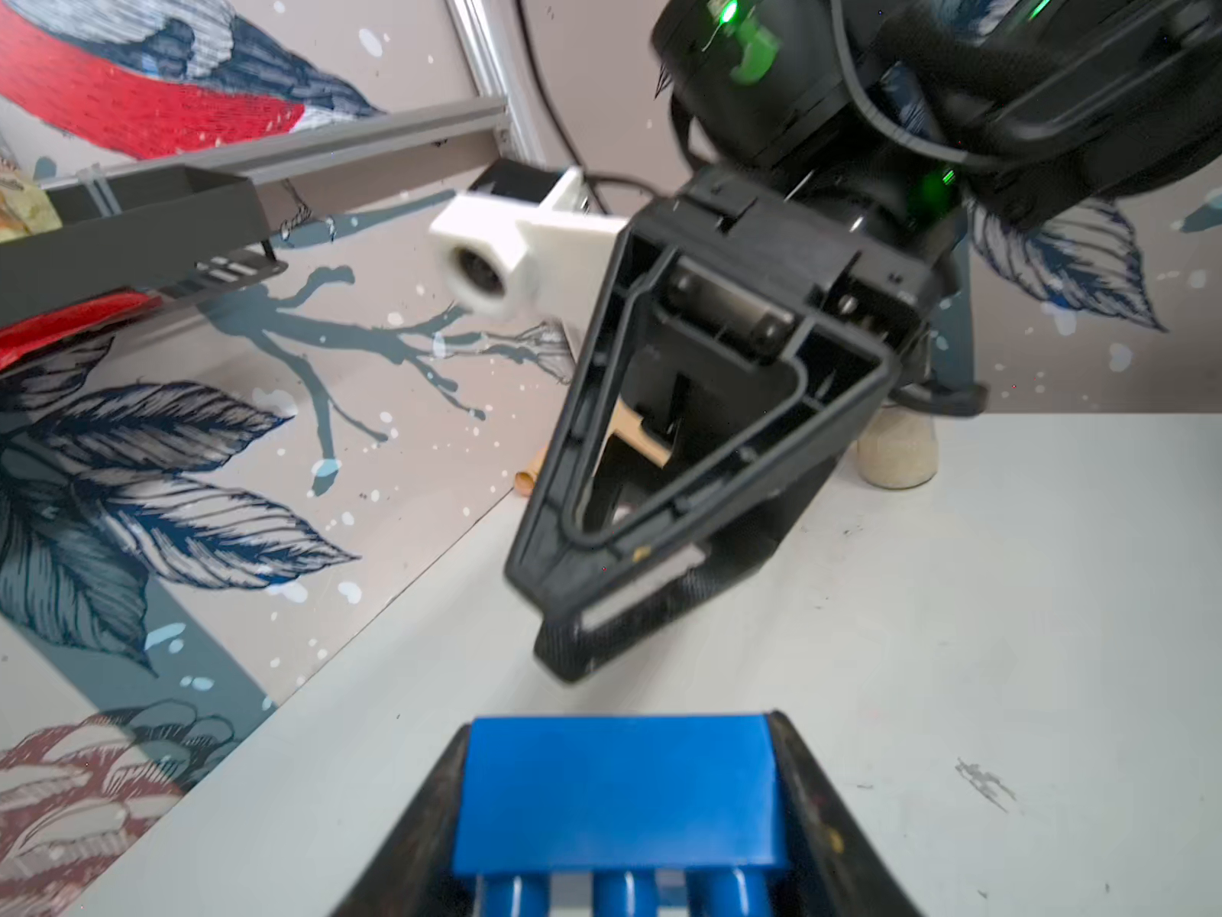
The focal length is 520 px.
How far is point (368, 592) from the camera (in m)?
0.589
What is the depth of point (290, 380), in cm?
54.1
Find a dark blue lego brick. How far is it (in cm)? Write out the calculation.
Pixel: (589, 791)
Endpoints: (462, 797), (778, 790)
Apparent span = √((778 - 462)² + (797 - 790)²) = 316 px
Actual span ≈ 4.3 cm
Distance = focal length · actual span / apparent span = 520 · 4.3 / 316 = 7.1 cm
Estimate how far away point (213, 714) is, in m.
0.477
